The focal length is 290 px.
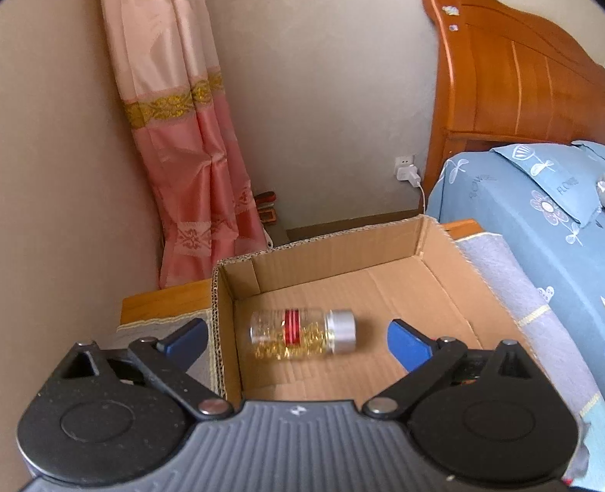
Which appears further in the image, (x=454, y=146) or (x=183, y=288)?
(x=454, y=146)

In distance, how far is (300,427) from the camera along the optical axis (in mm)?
50

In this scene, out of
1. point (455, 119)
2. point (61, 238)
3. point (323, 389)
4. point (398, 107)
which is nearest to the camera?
point (323, 389)

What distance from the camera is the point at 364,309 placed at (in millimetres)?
300

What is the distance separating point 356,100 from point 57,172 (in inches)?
34.71

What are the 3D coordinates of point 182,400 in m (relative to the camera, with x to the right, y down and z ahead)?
(-0.030, 0.039, 0.060)

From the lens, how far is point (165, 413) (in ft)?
0.172

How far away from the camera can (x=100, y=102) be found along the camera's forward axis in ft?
1.310

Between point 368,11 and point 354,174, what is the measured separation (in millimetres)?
617

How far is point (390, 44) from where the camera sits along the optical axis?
2.456 feet

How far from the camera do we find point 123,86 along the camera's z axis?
1.377 ft

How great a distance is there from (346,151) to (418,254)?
73.4cm

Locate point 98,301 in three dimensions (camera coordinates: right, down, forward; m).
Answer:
(-0.313, 0.084, 0.355)

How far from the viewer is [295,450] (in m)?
0.044

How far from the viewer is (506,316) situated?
204mm

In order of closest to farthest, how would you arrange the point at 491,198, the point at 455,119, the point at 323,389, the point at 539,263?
1. the point at 323,389
2. the point at 539,263
3. the point at 491,198
4. the point at 455,119

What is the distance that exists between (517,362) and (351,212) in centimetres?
112.4

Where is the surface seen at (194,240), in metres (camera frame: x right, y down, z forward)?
(-0.248, -0.013, 0.633)

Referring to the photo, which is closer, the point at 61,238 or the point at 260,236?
the point at 61,238

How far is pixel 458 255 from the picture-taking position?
0.891 feet

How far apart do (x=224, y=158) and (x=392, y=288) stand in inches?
18.51

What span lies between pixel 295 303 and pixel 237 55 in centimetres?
76.9

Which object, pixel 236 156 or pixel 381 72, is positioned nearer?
pixel 236 156
